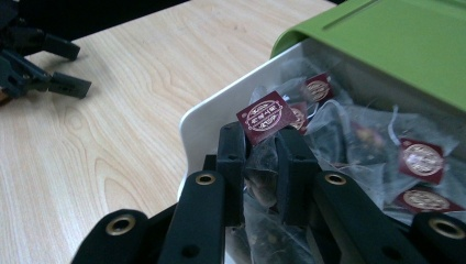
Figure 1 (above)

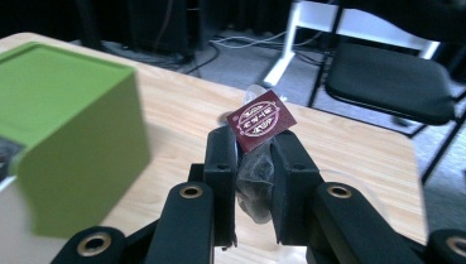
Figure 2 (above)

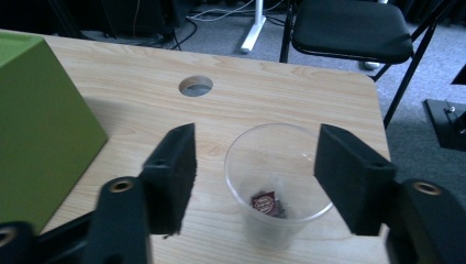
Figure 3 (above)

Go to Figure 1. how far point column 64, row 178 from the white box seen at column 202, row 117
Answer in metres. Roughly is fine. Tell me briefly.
Close to 0.18 m.
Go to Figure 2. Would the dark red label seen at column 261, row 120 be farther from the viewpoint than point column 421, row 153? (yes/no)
no
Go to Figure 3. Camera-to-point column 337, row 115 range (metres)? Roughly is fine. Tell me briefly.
About 0.30 m from the camera.
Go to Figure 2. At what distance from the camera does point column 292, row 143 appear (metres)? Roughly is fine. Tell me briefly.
Estimated at 0.09 m.
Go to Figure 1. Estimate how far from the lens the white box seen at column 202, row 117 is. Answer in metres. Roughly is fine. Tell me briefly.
0.13 m or so.
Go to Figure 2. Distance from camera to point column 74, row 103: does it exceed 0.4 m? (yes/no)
no
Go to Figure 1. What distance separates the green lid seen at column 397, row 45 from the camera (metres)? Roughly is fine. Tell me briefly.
The green lid seen at column 397, row 45 sits about 0.14 m away.
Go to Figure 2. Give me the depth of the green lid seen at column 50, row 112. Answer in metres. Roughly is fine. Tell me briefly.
The green lid seen at column 50, row 112 sits about 0.21 m away.
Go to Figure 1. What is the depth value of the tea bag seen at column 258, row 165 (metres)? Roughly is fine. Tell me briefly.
Depth: 0.09 m.
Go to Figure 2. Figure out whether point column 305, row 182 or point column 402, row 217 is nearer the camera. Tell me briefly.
Point column 305, row 182 is closer to the camera.
